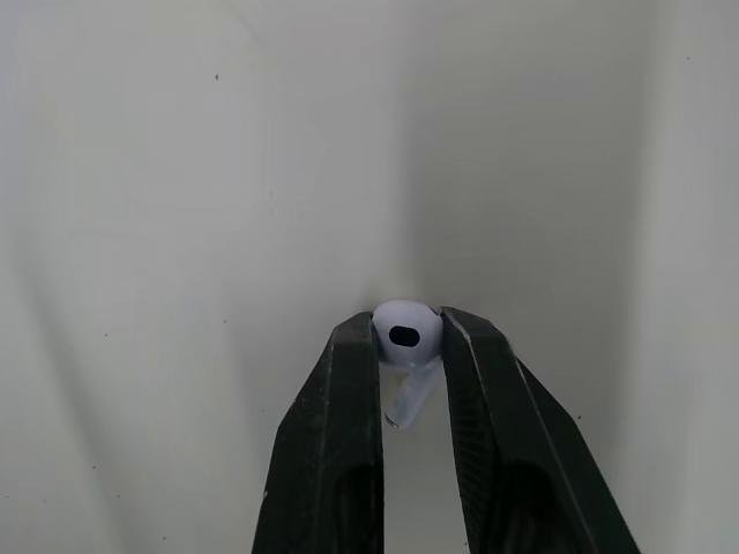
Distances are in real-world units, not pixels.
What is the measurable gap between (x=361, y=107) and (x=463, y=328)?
47mm

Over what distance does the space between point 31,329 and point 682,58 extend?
0.154 metres

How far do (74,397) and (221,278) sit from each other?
53 mm

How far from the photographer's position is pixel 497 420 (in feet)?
0.209

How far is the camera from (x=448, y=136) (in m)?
0.090

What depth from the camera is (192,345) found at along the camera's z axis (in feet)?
0.349

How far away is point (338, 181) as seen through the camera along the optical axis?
0.308 ft

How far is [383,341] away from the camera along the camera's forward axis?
0.292ft

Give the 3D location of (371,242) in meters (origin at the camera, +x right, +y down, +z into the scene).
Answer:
(0.000, -0.007, 0.098)

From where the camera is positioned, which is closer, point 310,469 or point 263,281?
point 310,469

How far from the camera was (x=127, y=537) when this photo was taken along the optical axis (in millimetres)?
125

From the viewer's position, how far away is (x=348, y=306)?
102 millimetres

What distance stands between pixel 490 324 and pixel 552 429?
0.93 inches

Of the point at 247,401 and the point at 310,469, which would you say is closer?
the point at 310,469

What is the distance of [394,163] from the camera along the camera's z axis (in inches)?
3.64

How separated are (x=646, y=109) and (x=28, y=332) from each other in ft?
0.482

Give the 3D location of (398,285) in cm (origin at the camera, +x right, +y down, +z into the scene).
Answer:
(0.7, 0.2, 10.1)

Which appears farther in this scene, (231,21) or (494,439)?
(231,21)

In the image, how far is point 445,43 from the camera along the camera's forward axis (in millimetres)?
85

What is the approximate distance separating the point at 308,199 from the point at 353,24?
3.4 centimetres

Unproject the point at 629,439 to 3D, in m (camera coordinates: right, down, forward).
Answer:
(0.064, 0.040, 0.109)
